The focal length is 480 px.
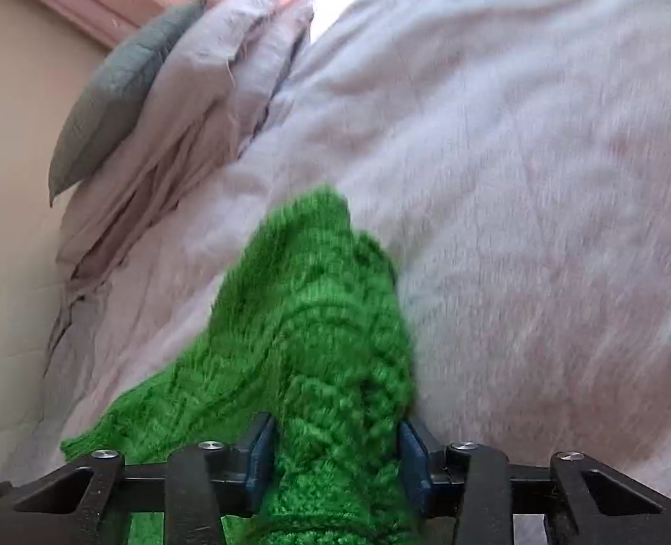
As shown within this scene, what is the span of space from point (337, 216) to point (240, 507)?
0.116 m

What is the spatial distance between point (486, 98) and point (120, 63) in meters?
0.731

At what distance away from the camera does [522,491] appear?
0.275ft

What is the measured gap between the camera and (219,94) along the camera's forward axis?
2.191 feet

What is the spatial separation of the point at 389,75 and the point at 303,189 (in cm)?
12.8

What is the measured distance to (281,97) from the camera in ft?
2.263

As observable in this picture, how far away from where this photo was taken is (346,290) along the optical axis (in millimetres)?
160

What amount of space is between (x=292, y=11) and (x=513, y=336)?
3.166 feet

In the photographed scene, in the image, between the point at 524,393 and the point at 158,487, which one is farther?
the point at 524,393

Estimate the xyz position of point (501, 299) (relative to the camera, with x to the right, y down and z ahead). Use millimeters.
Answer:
(60, 9, 168)

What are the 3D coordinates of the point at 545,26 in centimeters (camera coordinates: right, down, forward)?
(13.5, -16.3, 26.7)

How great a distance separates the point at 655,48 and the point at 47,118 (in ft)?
6.103

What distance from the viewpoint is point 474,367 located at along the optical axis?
161 mm

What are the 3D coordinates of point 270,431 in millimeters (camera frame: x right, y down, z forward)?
(-17, 41, 120)

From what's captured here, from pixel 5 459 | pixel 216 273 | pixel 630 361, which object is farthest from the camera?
pixel 5 459

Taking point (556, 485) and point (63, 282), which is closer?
point (556, 485)

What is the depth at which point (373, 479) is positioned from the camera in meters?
0.125

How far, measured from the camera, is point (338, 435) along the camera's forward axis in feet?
0.407

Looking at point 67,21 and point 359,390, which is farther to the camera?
point 67,21

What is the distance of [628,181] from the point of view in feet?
0.500

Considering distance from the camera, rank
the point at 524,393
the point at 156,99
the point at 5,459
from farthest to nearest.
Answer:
1. the point at 5,459
2. the point at 156,99
3. the point at 524,393

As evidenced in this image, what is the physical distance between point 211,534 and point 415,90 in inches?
14.37

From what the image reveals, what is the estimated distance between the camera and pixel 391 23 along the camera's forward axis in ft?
1.552
